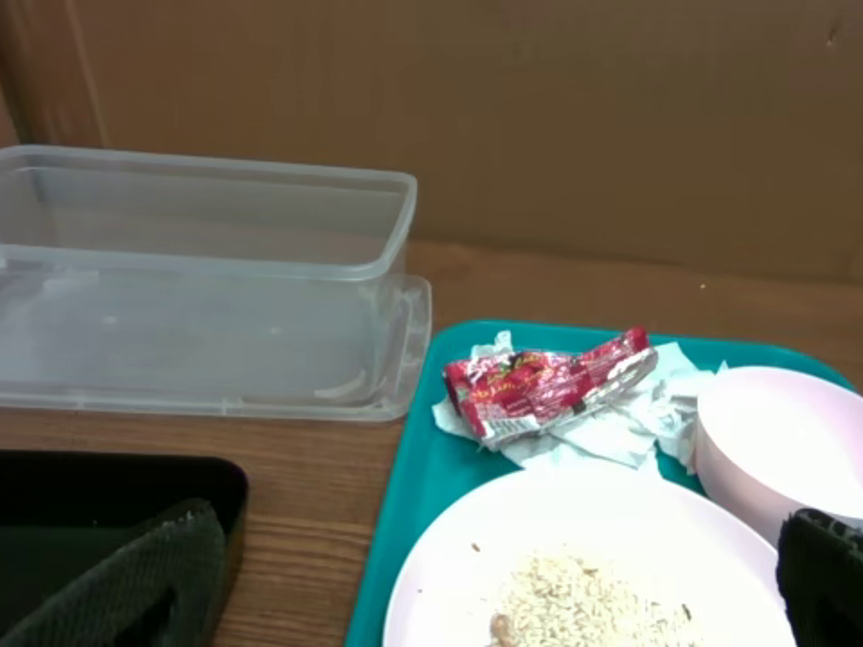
Operator: Taking the plate at (615, 511) as the fixed target, in which direction, right or left, must the teal tray at (443, 468) travel within the frame? Format: JSON
Robot: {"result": "right"}
Operator: Would the fingertips undershoot the plate at (615, 511) if the gripper advanced 30 centimetres? Format: JSON
Robot: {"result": false}
